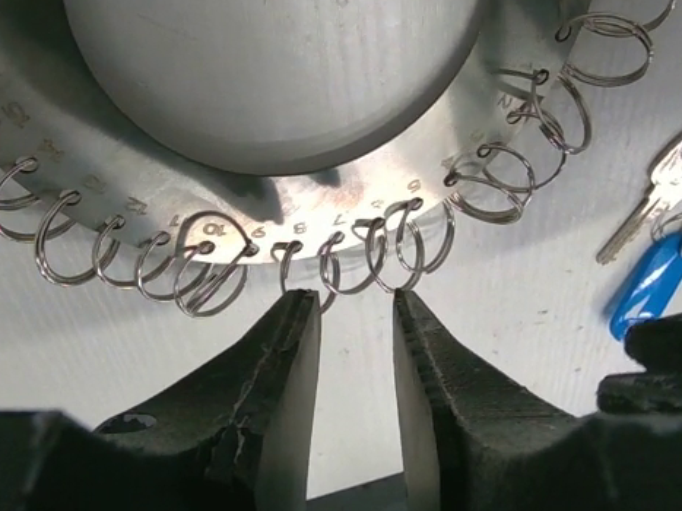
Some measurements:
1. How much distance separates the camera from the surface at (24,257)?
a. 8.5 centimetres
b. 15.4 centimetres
b
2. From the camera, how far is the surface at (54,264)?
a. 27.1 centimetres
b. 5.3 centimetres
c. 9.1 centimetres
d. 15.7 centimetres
d
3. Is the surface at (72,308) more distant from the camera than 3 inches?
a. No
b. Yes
b
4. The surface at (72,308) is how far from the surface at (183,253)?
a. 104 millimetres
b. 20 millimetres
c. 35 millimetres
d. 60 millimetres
c
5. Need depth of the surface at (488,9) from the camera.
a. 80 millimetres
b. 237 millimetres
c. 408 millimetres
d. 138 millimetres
d
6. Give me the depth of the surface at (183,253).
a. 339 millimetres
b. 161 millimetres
b
